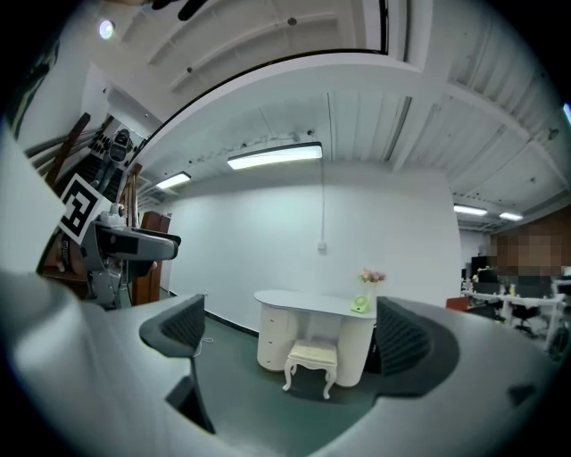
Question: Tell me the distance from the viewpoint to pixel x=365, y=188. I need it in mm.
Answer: 1613mm

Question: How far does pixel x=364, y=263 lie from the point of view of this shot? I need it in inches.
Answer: 55.7in

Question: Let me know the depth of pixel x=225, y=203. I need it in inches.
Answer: 88.8in

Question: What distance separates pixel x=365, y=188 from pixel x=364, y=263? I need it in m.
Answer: 0.976m

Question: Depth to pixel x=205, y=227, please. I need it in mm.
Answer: 2268mm

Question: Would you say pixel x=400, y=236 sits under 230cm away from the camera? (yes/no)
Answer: Yes

